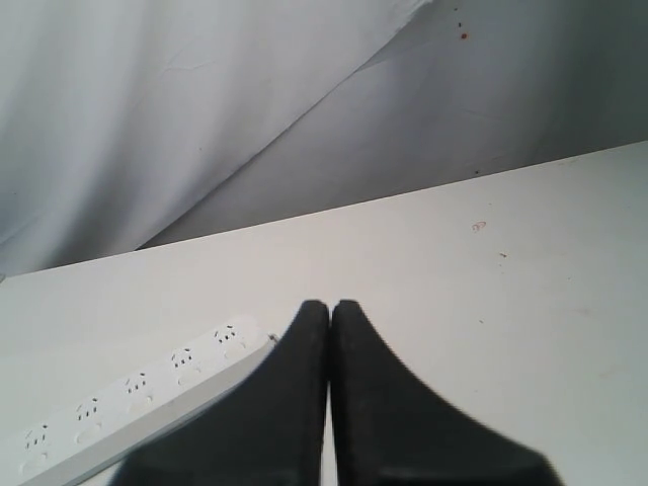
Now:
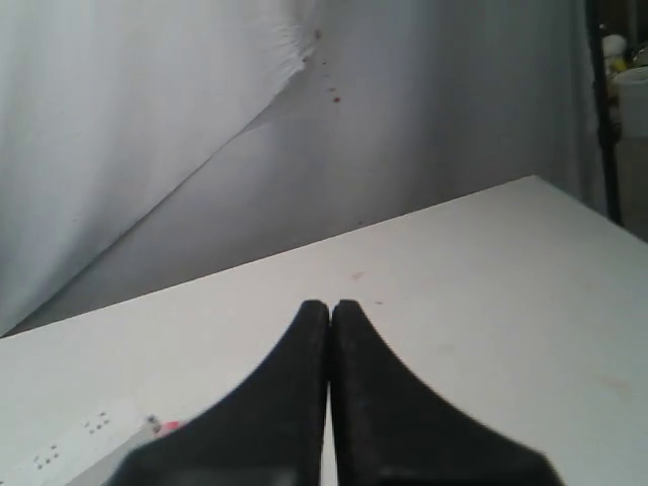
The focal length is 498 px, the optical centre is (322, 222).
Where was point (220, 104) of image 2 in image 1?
[341, 39]
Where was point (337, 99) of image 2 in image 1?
[464, 35]
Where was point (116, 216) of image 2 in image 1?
[236, 148]
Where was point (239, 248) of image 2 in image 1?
[348, 187]
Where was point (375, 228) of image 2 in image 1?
[494, 175]
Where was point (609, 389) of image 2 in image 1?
out of view
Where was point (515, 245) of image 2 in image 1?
out of view
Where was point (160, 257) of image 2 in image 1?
[273, 191]
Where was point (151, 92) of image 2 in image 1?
[275, 26]
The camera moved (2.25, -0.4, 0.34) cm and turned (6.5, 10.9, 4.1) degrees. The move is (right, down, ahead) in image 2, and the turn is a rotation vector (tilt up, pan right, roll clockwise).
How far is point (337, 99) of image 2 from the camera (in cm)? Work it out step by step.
Same point in image 1: (464, 35)
Lens distortion: small
Without the rotation = (464, 35) rotated by (-6.5, -10.9, -4.1) degrees = (352, 96)
Parallax in x = 352 − 337 = 15 px
Pixels from centre = 352 − 322 = 30 px
Depth = (focal length × move right − pixels from centre × move ahead) / parallax = (498 × 2.25 − 30 × 0.34) / 15 = (1120.5 − 10.2) / 15 = 1110.3 / 15 = 74.0 cm
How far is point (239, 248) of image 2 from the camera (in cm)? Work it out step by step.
Same point in image 1: (348, 187)
Lens distortion: small
Without the rotation = (348, 187) rotated by (-6.5, -10.9, -4.1) degrees = (252, 245)
Parallax in x = 252 − 239 = 13 px
Pixels from centre = 252 − 322 = -70 px
Depth = (focal length × move right − pixels from centre × move ahead) / parallax = (498 × 2.25 − (-70) × 0.34) / 13 = (1120.5 − (-23.8)) / 13 = 1144.3 / 13 = 88.0 cm
